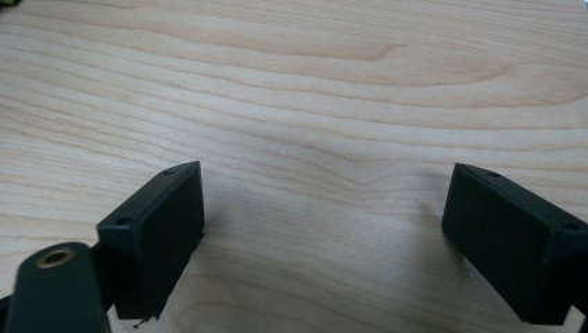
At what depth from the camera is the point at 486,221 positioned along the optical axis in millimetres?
73

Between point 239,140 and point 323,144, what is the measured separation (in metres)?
0.033

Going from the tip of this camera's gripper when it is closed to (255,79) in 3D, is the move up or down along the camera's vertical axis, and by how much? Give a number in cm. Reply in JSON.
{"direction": "up", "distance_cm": 4.4}

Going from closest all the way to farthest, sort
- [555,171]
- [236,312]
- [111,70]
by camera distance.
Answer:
1. [236,312]
2. [555,171]
3. [111,70]

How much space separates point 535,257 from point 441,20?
0.422 ft

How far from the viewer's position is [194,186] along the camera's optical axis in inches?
3.30

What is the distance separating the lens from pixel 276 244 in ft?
0.323

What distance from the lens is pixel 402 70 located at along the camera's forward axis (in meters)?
0.133

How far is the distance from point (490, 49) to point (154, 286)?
16.3 cm

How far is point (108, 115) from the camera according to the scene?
4.86 inches

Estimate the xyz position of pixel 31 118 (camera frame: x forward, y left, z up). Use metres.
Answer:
(0.123, 0.108, 0.020)

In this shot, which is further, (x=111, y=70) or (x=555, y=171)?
(x=111, y=70)

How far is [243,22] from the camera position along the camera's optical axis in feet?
0.490

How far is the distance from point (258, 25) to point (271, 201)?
9.3cm

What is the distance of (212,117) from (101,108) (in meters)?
0.048

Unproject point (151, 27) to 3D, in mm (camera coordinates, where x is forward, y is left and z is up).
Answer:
(149, 70, 69)

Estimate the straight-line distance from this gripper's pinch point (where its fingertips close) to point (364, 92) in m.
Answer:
0.046

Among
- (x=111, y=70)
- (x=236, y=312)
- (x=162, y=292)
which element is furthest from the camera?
(x=111, y=70)

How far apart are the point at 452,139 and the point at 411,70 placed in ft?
0.123

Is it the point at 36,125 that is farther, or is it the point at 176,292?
the point at 36,125

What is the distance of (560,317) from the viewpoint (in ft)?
0.202

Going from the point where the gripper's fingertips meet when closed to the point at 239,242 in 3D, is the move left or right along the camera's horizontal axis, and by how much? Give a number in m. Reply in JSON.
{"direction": "left", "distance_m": 0.027}

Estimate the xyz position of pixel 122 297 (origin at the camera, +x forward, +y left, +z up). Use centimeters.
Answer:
(6.3, 3.6, -2.8)

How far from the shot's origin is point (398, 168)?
111 mm

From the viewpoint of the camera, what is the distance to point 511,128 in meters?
0.119

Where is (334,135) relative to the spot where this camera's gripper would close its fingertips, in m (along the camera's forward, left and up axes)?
(0.005, -0.007, 0.019)
